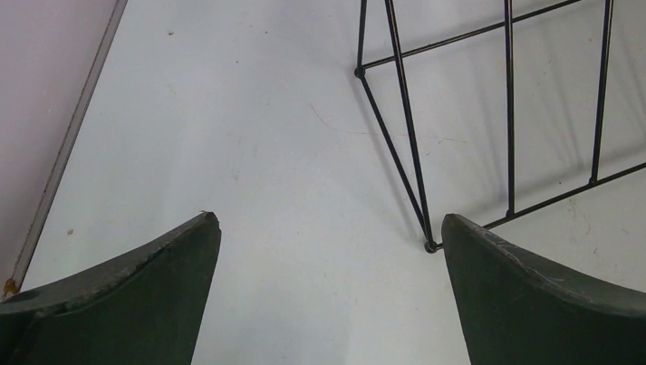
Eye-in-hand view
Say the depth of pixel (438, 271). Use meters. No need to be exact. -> 0.36 meters
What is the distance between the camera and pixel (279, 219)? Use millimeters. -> 373 millimeters
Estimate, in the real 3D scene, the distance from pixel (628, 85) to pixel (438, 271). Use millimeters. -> 290 millimeters
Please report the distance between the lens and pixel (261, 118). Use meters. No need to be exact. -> 0.40 meters
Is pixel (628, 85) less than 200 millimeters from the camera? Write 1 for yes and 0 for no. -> 0
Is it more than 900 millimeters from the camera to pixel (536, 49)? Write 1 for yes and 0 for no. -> 0
